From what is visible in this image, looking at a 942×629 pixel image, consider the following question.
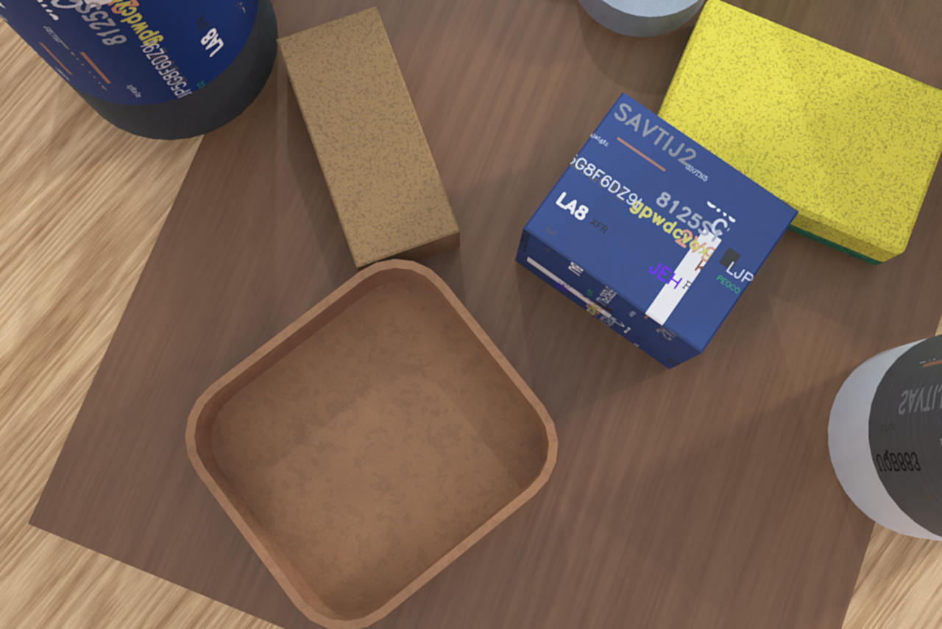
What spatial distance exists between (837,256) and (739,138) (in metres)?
0.07

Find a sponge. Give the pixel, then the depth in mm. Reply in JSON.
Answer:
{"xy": [810, 127], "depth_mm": 392}

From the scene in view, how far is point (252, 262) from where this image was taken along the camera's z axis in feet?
1.33

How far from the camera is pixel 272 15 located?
41.1 cm

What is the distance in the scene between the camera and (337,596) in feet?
1.25

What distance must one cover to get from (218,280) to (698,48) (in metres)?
0.21

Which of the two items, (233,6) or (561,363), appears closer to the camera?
(233,6)

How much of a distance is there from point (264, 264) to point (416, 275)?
6.6 cm

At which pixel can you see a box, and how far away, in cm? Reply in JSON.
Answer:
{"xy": [369, 141], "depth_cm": 38.6}

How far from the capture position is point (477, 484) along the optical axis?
390mm

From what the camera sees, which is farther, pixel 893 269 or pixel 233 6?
pixel 893 269

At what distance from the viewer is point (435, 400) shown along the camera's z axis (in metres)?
0.40

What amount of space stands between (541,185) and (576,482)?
121 mm

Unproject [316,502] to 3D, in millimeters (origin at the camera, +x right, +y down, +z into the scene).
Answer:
(-60, 73, 388)

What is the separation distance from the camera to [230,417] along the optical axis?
39.3 centimetres

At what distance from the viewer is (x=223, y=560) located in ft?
1.27

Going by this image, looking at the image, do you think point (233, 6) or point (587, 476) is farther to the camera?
point (587, 476)

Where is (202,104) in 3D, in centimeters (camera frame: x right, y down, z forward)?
(-10.4, -8.1, 38.9)

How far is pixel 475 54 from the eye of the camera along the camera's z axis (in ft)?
1.38
